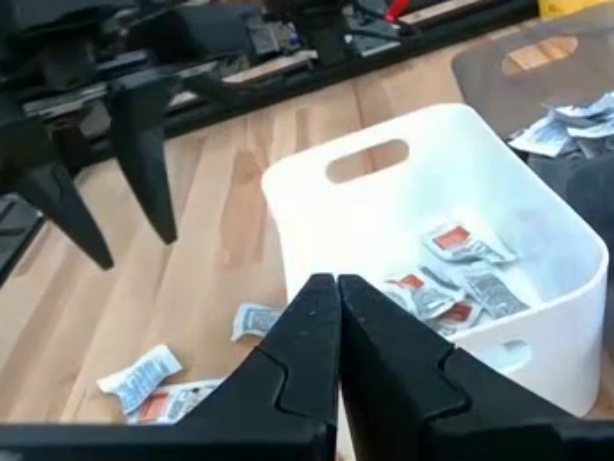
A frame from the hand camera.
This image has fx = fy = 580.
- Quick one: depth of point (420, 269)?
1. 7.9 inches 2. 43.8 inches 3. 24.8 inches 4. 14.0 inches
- 4
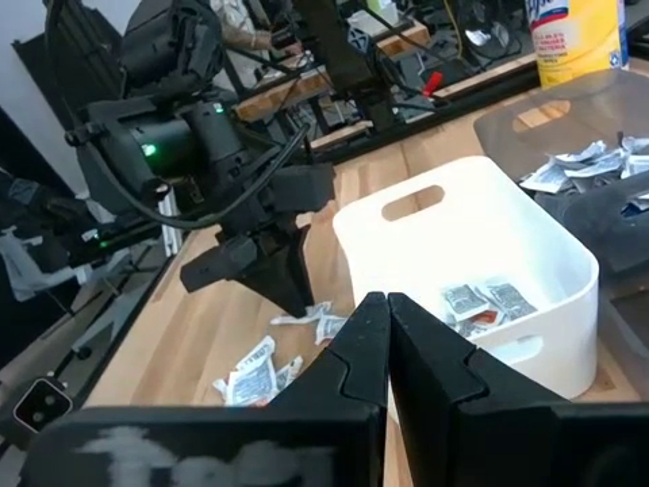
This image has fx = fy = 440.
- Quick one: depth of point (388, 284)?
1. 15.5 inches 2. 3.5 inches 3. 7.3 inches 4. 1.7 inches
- 1
